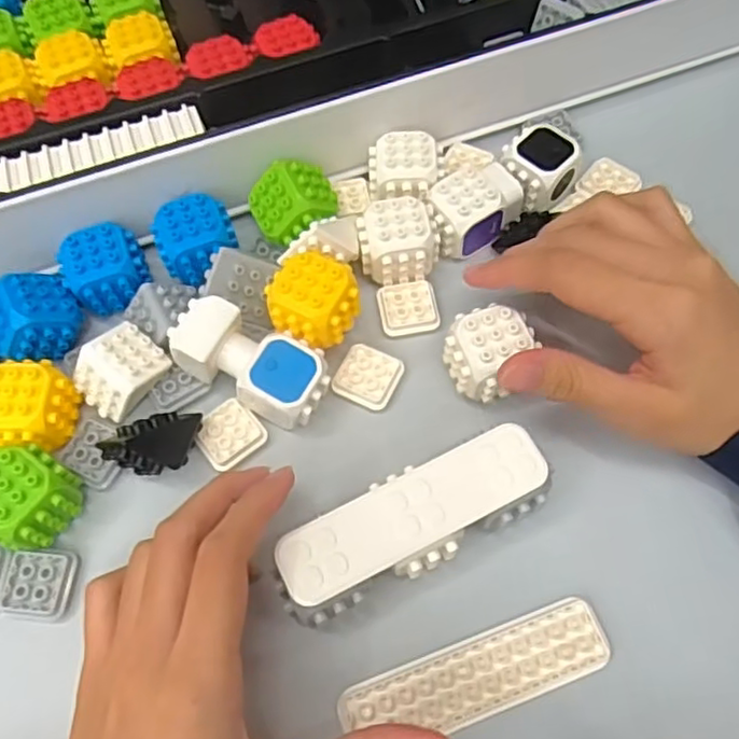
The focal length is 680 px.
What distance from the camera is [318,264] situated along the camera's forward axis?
295 mm

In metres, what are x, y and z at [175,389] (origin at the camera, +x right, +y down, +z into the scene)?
(-0.090, 0.009, 0.313)

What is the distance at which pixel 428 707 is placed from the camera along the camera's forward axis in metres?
0.26

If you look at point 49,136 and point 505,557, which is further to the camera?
point 49,136

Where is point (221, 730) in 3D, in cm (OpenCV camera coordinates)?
(-4.6, 11.2, 21.0)

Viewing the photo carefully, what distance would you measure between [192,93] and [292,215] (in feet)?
0.27

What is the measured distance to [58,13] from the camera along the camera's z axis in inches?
14.66

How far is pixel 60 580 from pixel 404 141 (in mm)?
253

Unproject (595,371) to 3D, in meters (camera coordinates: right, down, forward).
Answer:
(0.088, 0.001, 0.264)

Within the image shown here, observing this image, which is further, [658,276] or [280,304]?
[280,304]

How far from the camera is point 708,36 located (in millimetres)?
377

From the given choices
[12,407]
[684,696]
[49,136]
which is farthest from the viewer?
[49,136]

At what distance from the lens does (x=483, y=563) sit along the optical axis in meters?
0.28

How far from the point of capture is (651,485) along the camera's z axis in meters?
0.29

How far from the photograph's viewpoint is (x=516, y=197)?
33.3cm

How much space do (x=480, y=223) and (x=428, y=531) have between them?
0.16 meters

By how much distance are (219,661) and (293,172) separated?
216 millimetres

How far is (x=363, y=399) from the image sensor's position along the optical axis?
0.31 meters

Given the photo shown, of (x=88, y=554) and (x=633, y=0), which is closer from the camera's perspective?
(x=88, y=554)

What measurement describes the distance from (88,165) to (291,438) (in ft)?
0.53

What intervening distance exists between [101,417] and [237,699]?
0.482ft

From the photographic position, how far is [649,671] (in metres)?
0.26

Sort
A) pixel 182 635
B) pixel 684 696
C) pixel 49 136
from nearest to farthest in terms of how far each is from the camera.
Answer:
pixel 182 635
pixel 684 696
pixel 49 136
